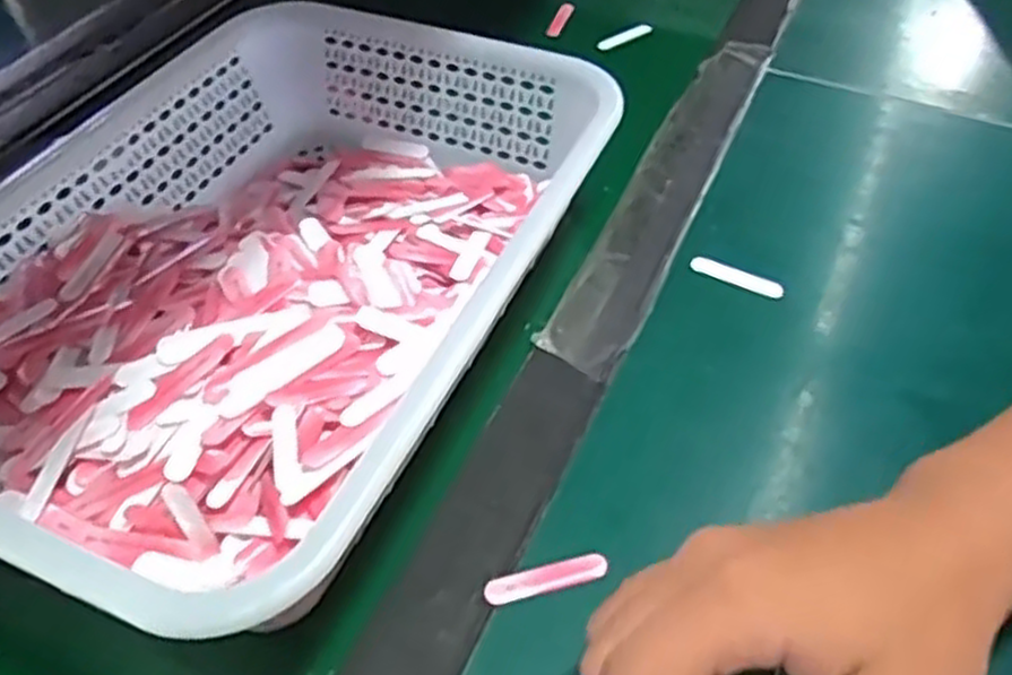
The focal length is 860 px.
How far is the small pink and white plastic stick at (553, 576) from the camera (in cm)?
35.5
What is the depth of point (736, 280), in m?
0.476
